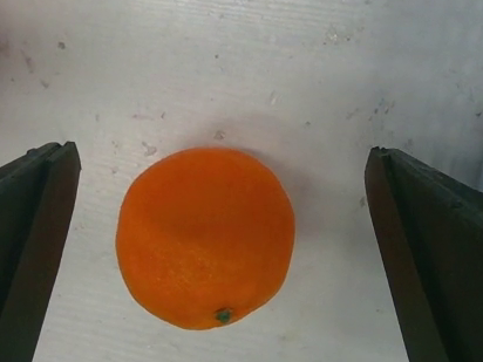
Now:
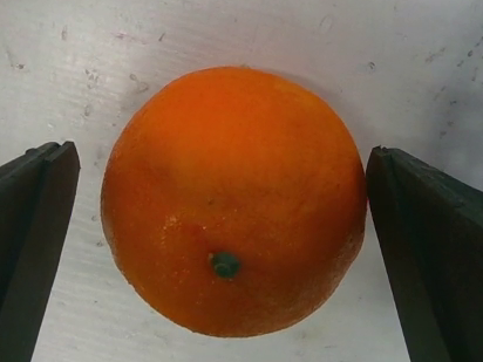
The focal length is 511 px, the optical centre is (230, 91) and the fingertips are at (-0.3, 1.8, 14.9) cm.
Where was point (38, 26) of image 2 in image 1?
[79, 113]
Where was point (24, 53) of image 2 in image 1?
[70, 132]
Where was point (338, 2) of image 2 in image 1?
[279, 82]
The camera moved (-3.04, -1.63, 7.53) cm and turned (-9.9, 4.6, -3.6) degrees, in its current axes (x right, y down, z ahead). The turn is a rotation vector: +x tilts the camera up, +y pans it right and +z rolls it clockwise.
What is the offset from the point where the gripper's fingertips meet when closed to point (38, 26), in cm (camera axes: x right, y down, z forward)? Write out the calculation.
Same point in image 1: (79, 113)
Lens distortion: small, but the parallax is too slight for a reliable depth
Estimated depth ≈ 18.0 cm
Right of the camera = (x − centre x) × depth ÷ focal length = (38 − 230) × 18.0 ÷ 511 = -6.8 cm
Down from the camera = (y − centre y) × depth ÷ focal length = (26 − 91) × 18.0 ÷ 511 = -2.3 cm
From the fingertips = (right, down, depth) − fingertips = (-6.8, -2.3, 18.0) − (-0.3, 1.8, 14.9) = (-6.5, -4.1, 3.1) cm
Between the fingers? no
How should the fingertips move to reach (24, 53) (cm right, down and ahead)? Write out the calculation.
Same point in image 1: (70, 132)
Lens distortion: small
Corrected for the turn = (70, 132) rotated by (9.9, -4.6, 3.6) degrees = (24, 32)
Parallax in y = 32 − 53 = -21 px
Pixels from centre = 32 − 91 = -59 px
Depth = (focal length × move down − pixels from centre × move ahead) ÷ parallax = (511 × (-1.63) − (-59) × 7.53) ÷ (-21) = (-832.93 − (-444.27)) ÷ (-21) = -388.66 ÷ (-21) = 18.5 cm
Right of the camera = (x − centre x) × depth ÷ focal length = (24 − 230) × 18.5 ÷ 511 = -7.5 cm
Down from the camera = (y − centre y) × depth ÷ focal length = (53 − 91) × 18.5 ÷ 511 = -1.4 cm
From the fingertips = (right, down, depth) − fingertips = (-7.5, -1.4, 18.5) − (-0.3, 1.8, 14.9) = (-7.2, -3.2, 3.6) cm
Between the fingers? no
